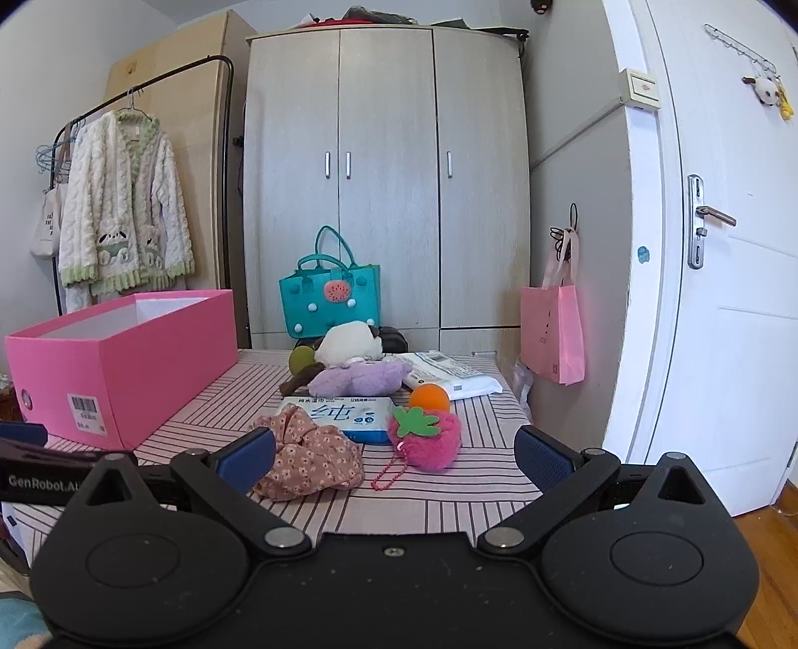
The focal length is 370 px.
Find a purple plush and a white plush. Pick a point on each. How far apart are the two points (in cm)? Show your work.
Purple plush: at (358, 377), depth ≈ 38.4 cm
White plush: at (348, 342), depth ≈ 43.6 cm
Gap across the image ≈ 4.0 cm
Depth gap = 43.6 − 38.4 = 5.2 cm
Total distance = √(gap across the image² + depth gap²) = √(4.0² + 5.2²) = 6.6 cm
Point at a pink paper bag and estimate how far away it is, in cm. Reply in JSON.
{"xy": [551, 334], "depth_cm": 97.2}
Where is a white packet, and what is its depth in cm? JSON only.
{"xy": [452, 374], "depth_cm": 43.4}
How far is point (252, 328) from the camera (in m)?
1.320
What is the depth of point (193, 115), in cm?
117.5
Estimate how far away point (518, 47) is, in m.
1.069
